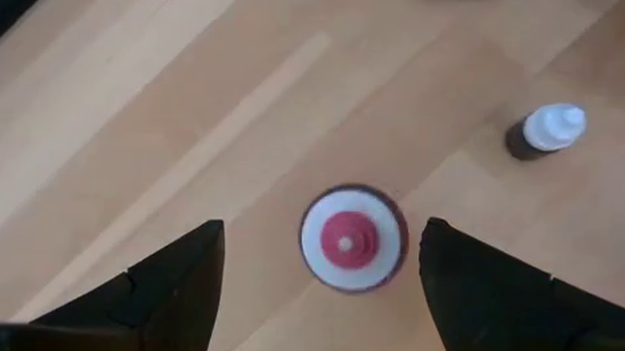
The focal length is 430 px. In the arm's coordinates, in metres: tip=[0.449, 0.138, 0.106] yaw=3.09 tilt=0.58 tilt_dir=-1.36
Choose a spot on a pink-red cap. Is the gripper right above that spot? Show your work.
Pink-red cap: at (353, 239)
Where the gripper would land: (331, 239)
Error right in the picture ~ 0.010 m
Error up in the picture ~ 0.001 m
Picture right, in the arm's axes = (cos(yaw), sin(yaw)) = (cos(3.09), sin(3.09)) = (-0.999, 0.052)
Picture up, in the arm's axes = (-sin(yaw), cos(yaw)) = (-0.052, -0.999)
Move = error right * picture right + error up * picture up = 0.010 * (-0.999, 0.052) + 0.001 * (-0.052, -0.999) = (-0.010, 0.000) m
New position = tip + move = (0.449, 0.138) + (-0.010, 0.000) = (0.439, 0.138) m
Distance to move = sqrt((-0.010)**2 + 0.000**2) = 0.010 m
Lined up (within 0.02 m)? 0.010 < 0.02, so yes
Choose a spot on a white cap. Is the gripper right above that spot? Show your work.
White cap: at (545, 133)
Where the gripper would land: (331, 239)
Error right in the picture ~ 0.086 m
Error up in the picture ~ 0.040 m
Picture right, in the arm's axes = (cos(yaw), sin(yaw)) = (cos(3.09), sin(3.09)) = (-0.999, 0.052)
Picture up, in the arm's axes = (-sin(yaw), cos(yaw)) = (-0.052, -0.999)
Move = error right * picture right + error up * picture up = 0.086 * (-0.999, 0.052) + 0.040 * (-0.052, -0.999) = (-0.088, -0.035) m
New position = tip + move = (0.449, 0.138) + (-0.088, -0.035) = (0.361, 0.103) m
Distance to move = sqrt((-0.088)**2 + (-0.035)**2) = 0.095 m
Lined up (within 0.02 m)? 0.095 >= 0.02, so no
